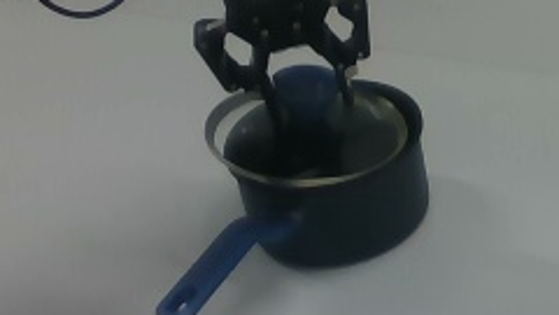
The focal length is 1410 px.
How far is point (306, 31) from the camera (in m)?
1.108
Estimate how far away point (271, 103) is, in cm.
115.9
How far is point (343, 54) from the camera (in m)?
1.140
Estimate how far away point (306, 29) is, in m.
1.105
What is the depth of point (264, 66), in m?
1.126
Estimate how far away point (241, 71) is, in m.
1.147
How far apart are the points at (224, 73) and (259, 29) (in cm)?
5.6
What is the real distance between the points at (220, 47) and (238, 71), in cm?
3.7
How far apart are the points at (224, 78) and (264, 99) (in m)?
0.039
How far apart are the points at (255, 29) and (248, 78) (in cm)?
5.3
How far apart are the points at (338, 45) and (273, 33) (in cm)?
6.1
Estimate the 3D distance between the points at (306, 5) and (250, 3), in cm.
5.4
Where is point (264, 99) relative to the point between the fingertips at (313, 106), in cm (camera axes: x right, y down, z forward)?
-3.7, -0.5, -2.5
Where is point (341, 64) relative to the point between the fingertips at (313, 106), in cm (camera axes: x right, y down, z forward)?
2.7, -3.3, -4.0
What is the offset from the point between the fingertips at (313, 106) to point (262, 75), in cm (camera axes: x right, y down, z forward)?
-3.7, -2.4, -4.2
